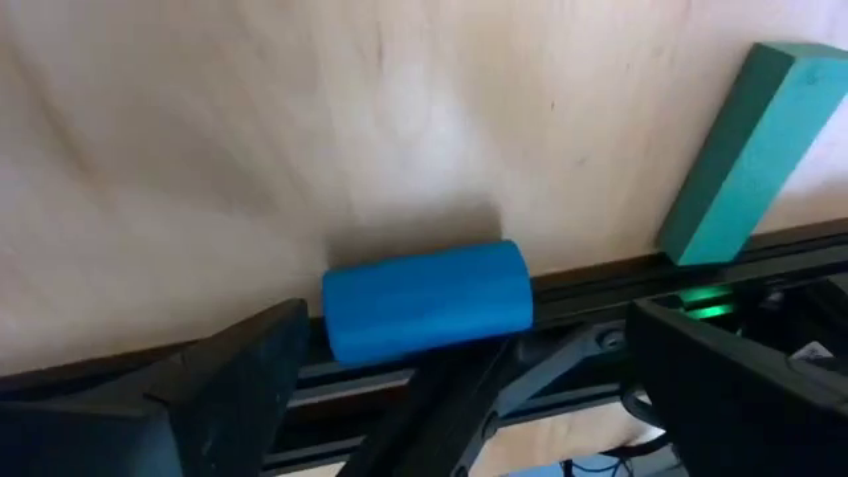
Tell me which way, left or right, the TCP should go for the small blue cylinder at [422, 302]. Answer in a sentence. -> In the photo, the small blue cylinder at [422, 302] is found to the left of the gripper.
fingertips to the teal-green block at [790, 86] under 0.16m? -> yes
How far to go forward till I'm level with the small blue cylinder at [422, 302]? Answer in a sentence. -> The fingertips would come level with the small blue cylinder at [422, 302] after a forward move of 0.015m.
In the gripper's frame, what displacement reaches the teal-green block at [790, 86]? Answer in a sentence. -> The gripper should go 0.085m to the right, 0.054m up and 0.023m forward.
